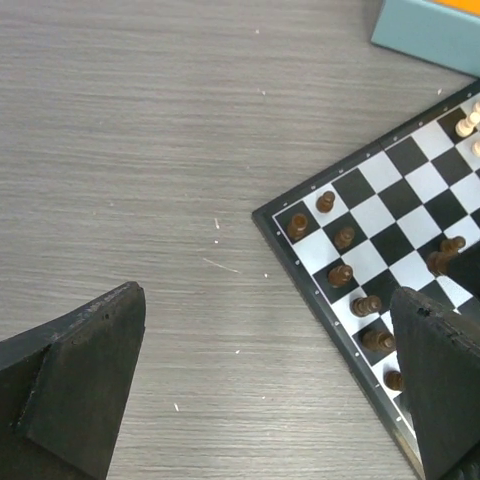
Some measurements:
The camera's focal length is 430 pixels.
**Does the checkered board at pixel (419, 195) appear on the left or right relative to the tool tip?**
Right

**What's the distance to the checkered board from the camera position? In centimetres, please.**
40.8 cm

